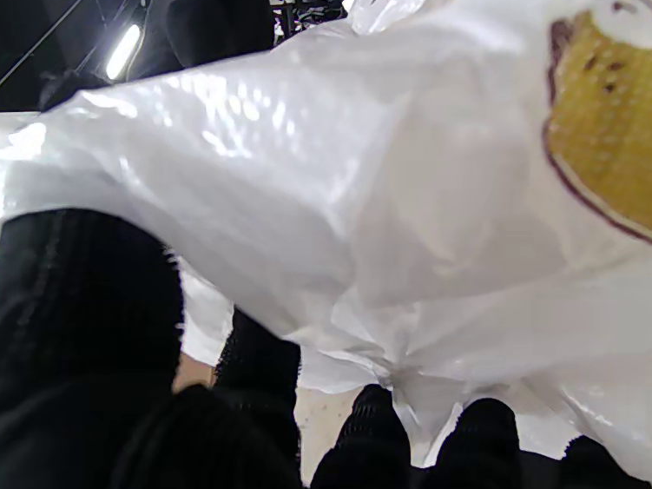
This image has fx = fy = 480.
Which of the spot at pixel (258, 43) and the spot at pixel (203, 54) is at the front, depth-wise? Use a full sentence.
Between the spot at pixel (258, 43) and the spot at pixel (203, 54), the one closer to the camera is the spot at pixel (203, 54).
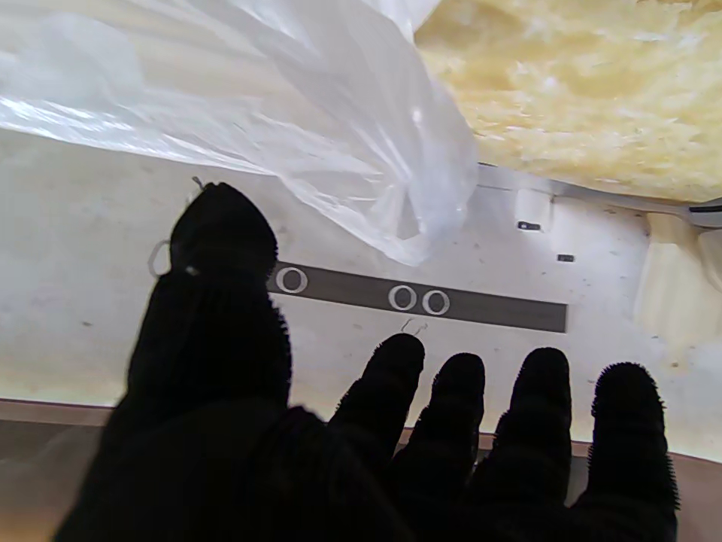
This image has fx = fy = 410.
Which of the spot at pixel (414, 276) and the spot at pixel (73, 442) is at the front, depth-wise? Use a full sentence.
Between the spot at pixel (414, 276) and the spot at pixel (73, 442), the one closer to the camera is the spot at pixel (73, 442).
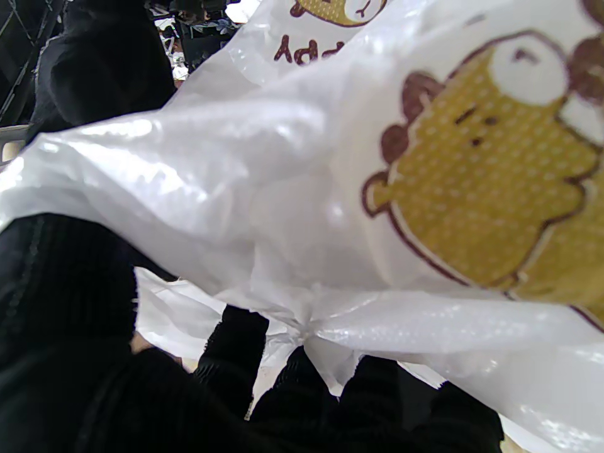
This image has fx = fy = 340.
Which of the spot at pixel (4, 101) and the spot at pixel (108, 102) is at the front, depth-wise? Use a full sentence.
Between the spot at pixel (4, 101) and the spot at pixel (108, 102), the one closer to the camera is the spot at pixel (108, 102).
